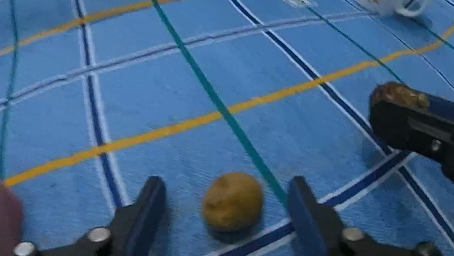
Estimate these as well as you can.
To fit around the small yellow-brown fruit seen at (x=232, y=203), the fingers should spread three centimetres.
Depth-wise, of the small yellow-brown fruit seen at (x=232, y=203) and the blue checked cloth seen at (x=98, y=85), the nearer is the small yellow-brown fruit.
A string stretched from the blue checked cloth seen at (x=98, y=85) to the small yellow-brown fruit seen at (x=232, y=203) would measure thirteen centimetres.
